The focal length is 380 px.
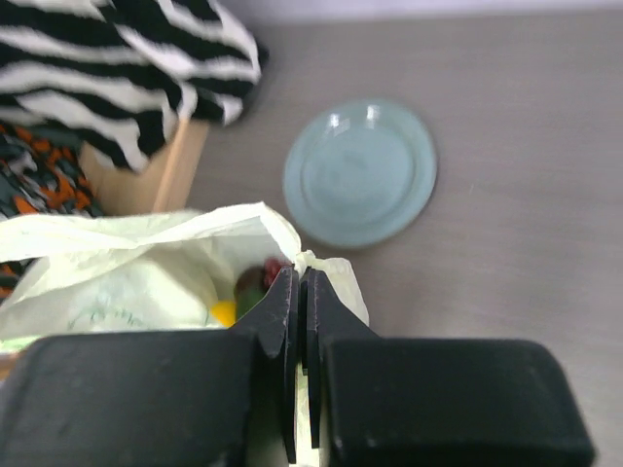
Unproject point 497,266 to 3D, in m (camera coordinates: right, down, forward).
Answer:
(0.220, 0.039, 0.451)

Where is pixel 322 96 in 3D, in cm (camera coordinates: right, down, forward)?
(1.5, -21.3, 59.6)

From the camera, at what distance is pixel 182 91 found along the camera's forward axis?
0.603m

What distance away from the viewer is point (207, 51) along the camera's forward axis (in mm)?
524

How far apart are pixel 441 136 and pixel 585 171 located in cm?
17.1

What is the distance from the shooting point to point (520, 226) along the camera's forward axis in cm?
45.1

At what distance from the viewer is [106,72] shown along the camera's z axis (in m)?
0.539

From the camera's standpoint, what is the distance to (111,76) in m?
0.544

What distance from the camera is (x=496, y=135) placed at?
48.3 centimetres

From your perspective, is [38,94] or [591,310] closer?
[591,310]

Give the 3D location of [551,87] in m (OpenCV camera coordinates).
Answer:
(0.298, -0.182, 0.471)

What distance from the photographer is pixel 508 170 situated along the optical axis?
469mm

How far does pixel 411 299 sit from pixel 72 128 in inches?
22.84

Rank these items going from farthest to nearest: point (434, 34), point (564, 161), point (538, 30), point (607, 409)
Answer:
1. point (434, 34)
2. point (538, 30)
3. point (564, 161)
4. point (607, 409)

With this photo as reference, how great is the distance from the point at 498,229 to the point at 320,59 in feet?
1.247

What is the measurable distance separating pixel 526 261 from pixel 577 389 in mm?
142

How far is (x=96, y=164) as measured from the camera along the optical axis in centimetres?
72.6

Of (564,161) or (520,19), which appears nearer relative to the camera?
(564,161)

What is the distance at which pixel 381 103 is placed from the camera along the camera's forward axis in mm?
535

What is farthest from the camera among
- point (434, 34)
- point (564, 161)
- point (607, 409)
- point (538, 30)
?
point (434, 34)

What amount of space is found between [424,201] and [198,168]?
0.390 m

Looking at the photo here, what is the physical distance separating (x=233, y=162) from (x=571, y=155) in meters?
0.478
